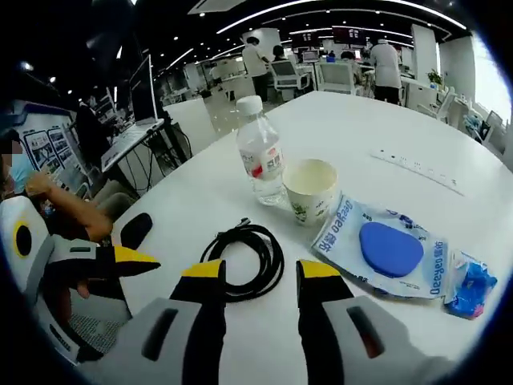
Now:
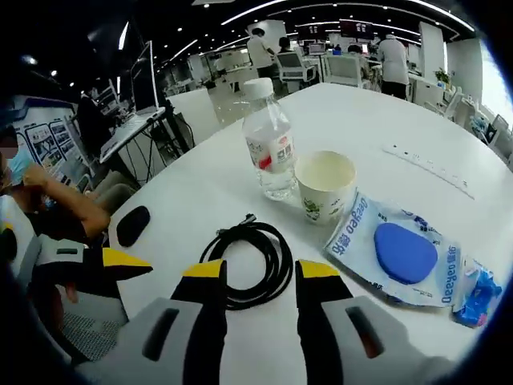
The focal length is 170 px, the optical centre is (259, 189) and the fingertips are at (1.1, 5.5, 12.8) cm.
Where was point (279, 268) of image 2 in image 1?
[271, 265]
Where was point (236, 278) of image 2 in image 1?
[233, 275]
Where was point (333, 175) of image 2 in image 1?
[317, 180]
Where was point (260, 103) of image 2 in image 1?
[252, 118]
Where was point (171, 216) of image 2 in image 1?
[172, 221]
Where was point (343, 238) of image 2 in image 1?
[329, 237]
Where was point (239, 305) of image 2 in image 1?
[236, 299]
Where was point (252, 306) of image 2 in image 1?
[247, 299]
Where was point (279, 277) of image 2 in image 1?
[271, 273]
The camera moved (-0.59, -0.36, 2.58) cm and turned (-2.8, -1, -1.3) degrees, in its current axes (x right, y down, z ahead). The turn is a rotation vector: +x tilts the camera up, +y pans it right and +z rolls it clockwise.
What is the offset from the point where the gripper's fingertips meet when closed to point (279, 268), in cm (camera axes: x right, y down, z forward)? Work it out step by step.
In image 1: (271, 265)
Lens distortion: too large to triangulate
Estimated depth ≈ 17.9 cm
Right of the camera ≈ 2.3 cm
Down from the camera ≈ 9.0 cm
Offset = (right, down, depth) − fingertips = (2.3, 9.0, 17.9) − (1.1, 5.5, 12.8) = (1.2, 3.5, 5.1) cm
If I closed now, would that point be between the fingertips? no
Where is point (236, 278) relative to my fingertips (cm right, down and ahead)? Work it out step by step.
In image 1: (233, 275)
Lens distortion: small
With the camera's turn undone = (233, 275) rotated by (2.8, 1, 1.3) degrees = (235, 264)
Disparity in y = 264 − 278 = -14 px
Pixels from centre = 264 − 189 = 75 px
Depth = (focal length × move down − pixels from centre × move ahead) / disparity = (170 × (-0.36) − 75 × 2.58) / (-14) = (-61.2 − 193.5) / (-14) = -254.7 / (-14) = 18.2 cm
Right of the camera ≈ -2.8 cm
Down from the camera ≈ 10.6 cm
Offset = (right, down, depth) − fingertips = (-2.8, 10.6, 18.2) − (1.1, 5.5, 12.8) = (-3.9, 5.1, 5.4) cm
If I closed now, would that point be between the fingertips? no
